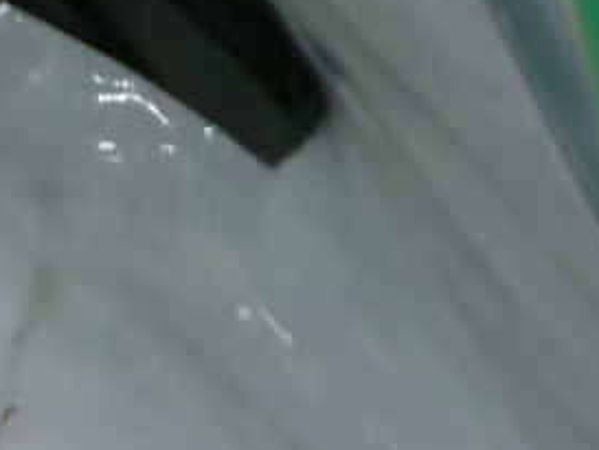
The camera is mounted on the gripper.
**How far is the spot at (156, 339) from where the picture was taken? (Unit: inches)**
About 11.9 in from the camera.

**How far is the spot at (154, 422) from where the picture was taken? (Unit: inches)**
About 11.6 in from the camera.

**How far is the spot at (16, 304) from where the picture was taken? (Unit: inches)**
About 12.4 in from the camera.

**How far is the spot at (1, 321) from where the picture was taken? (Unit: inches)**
About 12.3 in from the camera.

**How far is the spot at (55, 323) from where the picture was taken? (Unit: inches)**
About 12.2 in from the camera.

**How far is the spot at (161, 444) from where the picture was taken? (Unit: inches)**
About 11.5 in from the camera.

